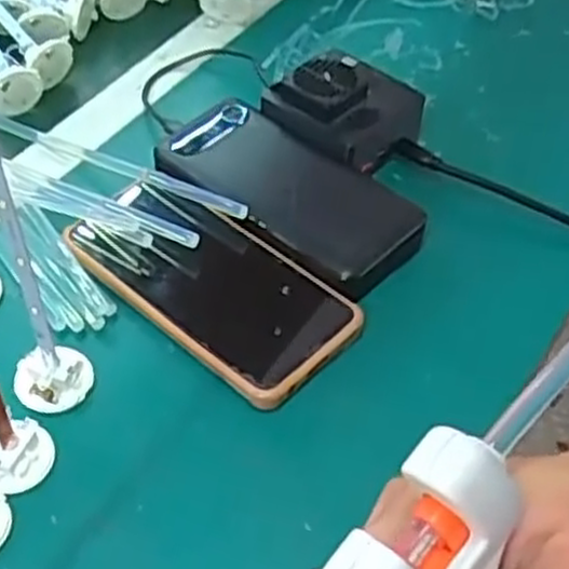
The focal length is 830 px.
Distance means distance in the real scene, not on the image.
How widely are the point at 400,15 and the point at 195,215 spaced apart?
261 mm

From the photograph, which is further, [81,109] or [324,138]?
[81,109]

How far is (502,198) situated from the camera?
50.3 cm

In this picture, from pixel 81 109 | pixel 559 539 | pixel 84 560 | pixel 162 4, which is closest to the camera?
pixel 559 539

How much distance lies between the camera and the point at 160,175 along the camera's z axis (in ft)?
1.604

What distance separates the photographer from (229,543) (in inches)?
14.43

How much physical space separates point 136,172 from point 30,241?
0.249 feet

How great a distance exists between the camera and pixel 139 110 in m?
0.559

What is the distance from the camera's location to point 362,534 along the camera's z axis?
21.6 cm

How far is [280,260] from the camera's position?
1.517 feet

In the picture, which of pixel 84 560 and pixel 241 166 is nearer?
pixel 84 560

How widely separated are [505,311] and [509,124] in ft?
0.737

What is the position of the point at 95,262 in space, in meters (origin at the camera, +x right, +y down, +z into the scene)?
(-0.104, -0.012, 0.456)

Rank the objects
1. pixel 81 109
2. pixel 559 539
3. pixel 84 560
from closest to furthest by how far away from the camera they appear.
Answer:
pixel 559 539 → pixel 84 560 → pixel 81 109

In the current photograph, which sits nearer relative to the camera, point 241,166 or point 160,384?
point 160,384

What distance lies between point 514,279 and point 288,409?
162mm

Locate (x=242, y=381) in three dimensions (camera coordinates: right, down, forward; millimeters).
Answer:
(-21, 48, 410)

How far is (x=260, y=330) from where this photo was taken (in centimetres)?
43.0

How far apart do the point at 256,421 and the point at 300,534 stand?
0.202 feet

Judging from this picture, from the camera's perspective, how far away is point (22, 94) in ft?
1.796

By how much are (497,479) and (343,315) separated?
221 millimetres

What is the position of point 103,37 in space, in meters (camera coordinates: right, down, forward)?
(-0.134, -0.181, 0.625)

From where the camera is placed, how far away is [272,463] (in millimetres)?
392
